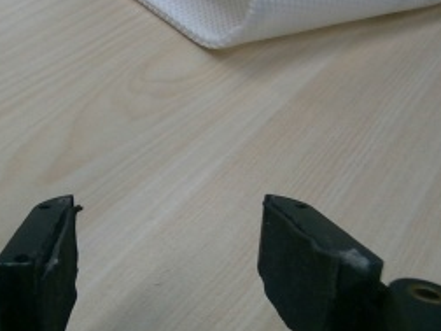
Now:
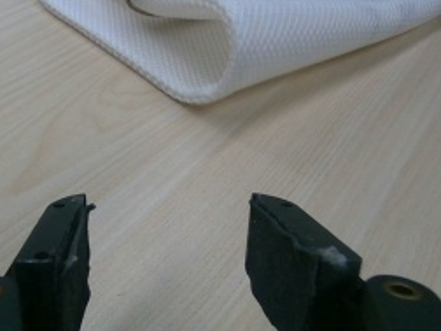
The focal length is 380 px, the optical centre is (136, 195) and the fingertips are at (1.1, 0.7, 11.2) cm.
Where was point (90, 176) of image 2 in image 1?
[123, 164]
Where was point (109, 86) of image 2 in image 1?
[139, 75]
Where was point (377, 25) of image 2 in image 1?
out of view
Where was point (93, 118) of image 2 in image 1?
[125, 106]
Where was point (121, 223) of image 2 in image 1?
[156, 212]
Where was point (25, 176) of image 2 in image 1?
[58, 164]
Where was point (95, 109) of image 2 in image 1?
[125, 97]
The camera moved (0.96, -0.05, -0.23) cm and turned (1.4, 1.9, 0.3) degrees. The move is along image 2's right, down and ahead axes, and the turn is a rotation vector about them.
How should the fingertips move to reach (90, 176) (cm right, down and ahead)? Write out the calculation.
In image 1: (123, 164)
Lens distortion: small
Corrected for the turn = (123, 164) rotated by (-1.4, -1.9, -0.3) degrees = (110, 173)
Parallax in x = 110 - 90 = 20 px
Pixels from centre = 110 - 136 = -26 px
Depth = (focal length × move right - pixels from centre × move ahead) / parallax = (380 × 0.96 - (-26) × (-0.23)) / 20 = (364.8 - 5.98) / 20 = 358.82 / 20 = 17.9 cm
Right of the camera = (x - centre x) × depth / focal length = (90 - 136) × 17.9 / 380 = -2.2 cm
Down from the camera = (y - centre y) × depth / focal length = (176 - 195) × 17.9 / 380 = -0.9 cm
From the fingertips = (right, down, depth) - fingertips = (-2.2, -0.9, 17.9) - (1.1, 0.7, 11.2) = (-3.3, -1.6, 6.7) cm
Between the fingers? no
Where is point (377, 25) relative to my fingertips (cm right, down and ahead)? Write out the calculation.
In image 1: out of view, so can't triangulate
Depth by eye ≈ 25.7 cm
Right of the camera ≈ 16.5 cm
Down from the camera ≈ -11.6 cm
From the fingertips = (right, down, depth) - fingertips = (16.5, -11.6, 25.7) - (1.1, 0.7, 11.2) = (15.4, -12.3, 14.5) cm
Between the fingers? no
